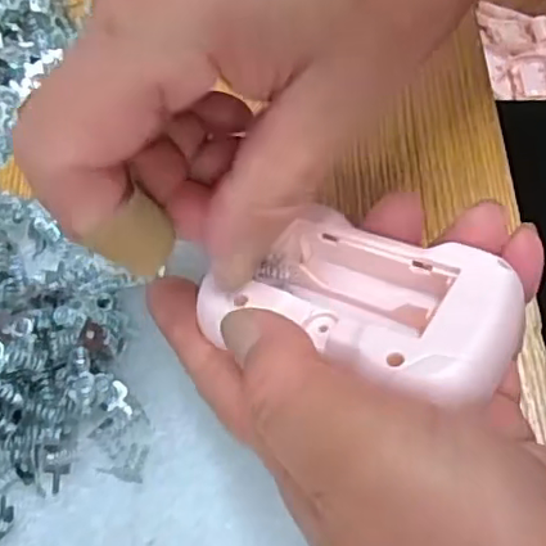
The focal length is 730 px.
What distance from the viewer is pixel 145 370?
241 millimetres

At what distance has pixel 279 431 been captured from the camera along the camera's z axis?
0.541 feet

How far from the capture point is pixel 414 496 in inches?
5.69

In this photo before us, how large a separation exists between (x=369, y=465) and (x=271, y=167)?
7.2cm

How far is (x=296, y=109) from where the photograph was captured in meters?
0.17

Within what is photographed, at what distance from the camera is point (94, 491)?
0.23 m

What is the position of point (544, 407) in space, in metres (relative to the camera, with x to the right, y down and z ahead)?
(0.086, 0.042, 0.229)

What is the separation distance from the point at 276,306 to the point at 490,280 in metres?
0.06

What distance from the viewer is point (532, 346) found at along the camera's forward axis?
238 mm

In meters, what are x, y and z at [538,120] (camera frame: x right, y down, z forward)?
(0.173, -0.100, 0.466)

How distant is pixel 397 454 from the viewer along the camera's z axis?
150 mm

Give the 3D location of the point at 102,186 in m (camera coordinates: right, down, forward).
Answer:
(-0.038, -0.019, 0.164)

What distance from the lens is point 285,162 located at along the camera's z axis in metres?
0.17

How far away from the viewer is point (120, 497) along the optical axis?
22.4 cm
